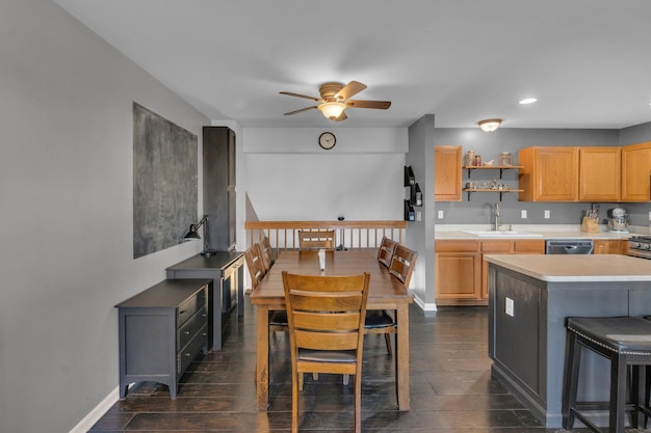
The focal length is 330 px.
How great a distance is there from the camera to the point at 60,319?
1.80 metres

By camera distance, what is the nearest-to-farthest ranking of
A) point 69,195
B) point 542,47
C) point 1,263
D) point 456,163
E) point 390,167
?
point 1,263 → point 69,195 → point 542,47 → point 456,163 → point 390,167

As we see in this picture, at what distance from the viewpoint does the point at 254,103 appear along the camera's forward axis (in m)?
3.62

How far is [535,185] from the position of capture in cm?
457

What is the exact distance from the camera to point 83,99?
6.53 ft

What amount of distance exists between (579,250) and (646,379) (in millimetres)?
1768

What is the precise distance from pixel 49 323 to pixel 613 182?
6.15 metres

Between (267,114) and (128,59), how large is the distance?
184cm

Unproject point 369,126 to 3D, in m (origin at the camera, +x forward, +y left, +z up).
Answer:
(4.78, -0.64, 1.31)

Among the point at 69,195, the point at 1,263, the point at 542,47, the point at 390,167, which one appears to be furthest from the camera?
the point at 390,167

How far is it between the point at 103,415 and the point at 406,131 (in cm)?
459

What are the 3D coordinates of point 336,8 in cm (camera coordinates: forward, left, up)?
(184, -6, 116)

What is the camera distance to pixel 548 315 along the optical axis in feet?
6.62

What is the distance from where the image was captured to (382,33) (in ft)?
6.91

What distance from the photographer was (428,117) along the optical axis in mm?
4131

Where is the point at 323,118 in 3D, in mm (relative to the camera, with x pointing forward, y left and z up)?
(4384, 22, 1295)

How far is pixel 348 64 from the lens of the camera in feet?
8.44

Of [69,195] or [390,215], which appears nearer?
[69,195]

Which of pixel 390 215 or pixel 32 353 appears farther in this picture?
pixel 390 215

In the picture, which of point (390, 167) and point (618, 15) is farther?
point (390, 167)

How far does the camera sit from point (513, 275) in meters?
2.34

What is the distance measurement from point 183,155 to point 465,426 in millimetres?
3305

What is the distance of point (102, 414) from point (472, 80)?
149 inches
